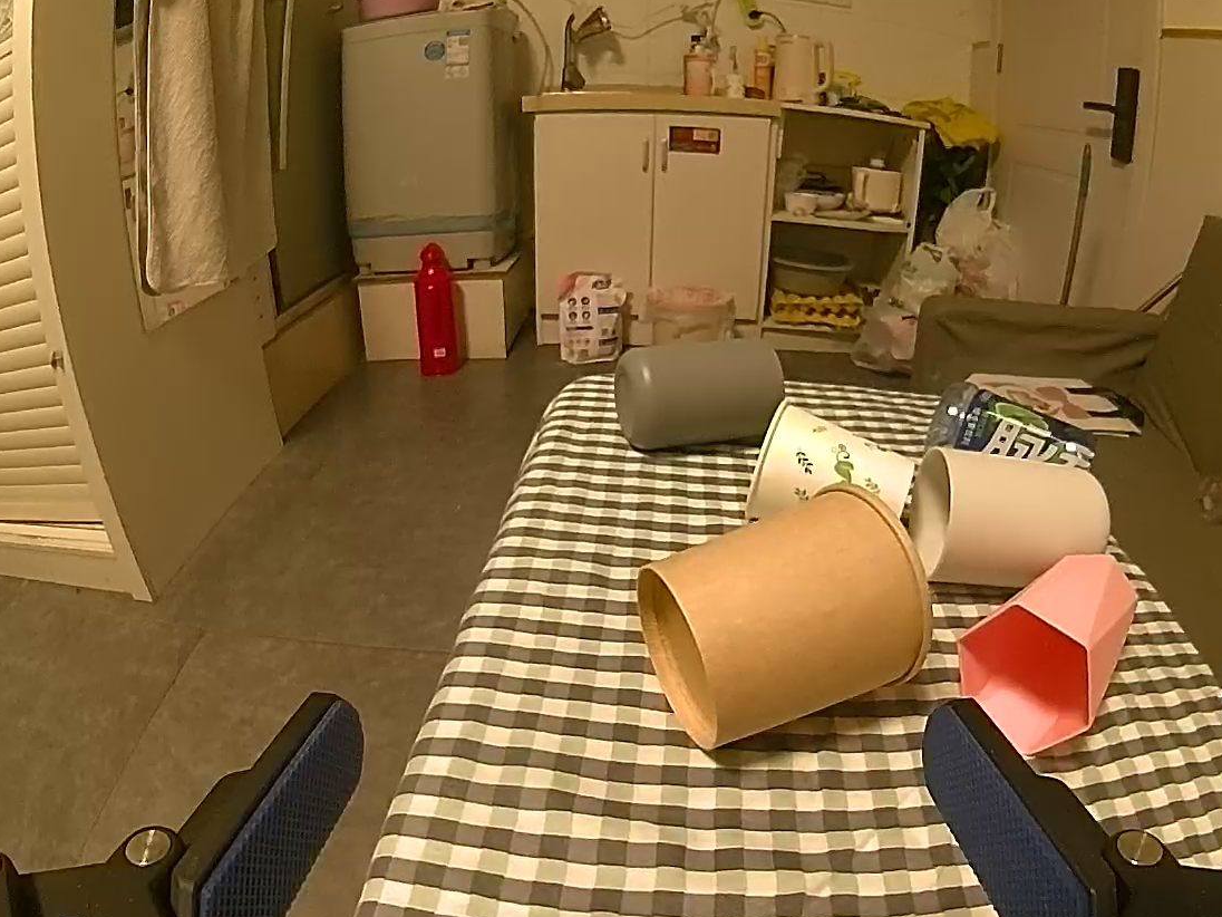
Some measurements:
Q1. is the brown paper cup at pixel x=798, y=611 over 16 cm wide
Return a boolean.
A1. False

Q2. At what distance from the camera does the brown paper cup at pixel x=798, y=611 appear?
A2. 22.4 cm

